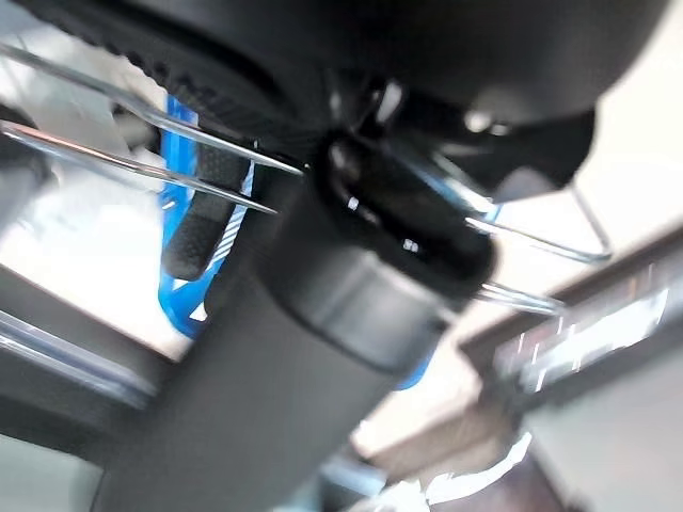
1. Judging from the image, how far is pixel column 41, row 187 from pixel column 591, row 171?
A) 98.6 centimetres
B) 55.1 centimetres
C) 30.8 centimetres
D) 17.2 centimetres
A) 98.6 centimetres
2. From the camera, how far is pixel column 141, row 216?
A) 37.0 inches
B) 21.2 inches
B) 21.2 inches
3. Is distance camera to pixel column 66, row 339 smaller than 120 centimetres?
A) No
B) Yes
B) Yes
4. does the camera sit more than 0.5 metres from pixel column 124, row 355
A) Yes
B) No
A) Yes
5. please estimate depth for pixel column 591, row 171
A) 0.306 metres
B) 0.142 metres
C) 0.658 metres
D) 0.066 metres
C) 0.658 metres
